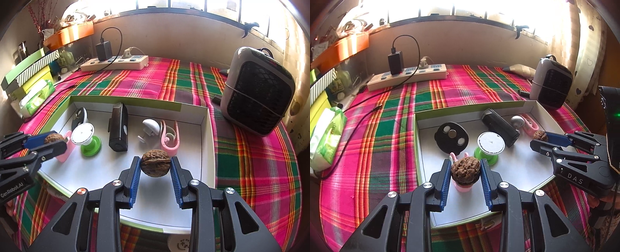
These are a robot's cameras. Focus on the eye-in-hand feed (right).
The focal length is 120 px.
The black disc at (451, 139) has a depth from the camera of 0.155 m.
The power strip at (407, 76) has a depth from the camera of 0.278 m.
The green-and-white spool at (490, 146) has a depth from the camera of 0.135 m.
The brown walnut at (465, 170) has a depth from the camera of 0.102 m.
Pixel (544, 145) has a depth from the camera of 0.143 m.
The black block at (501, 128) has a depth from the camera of 0.167 m.
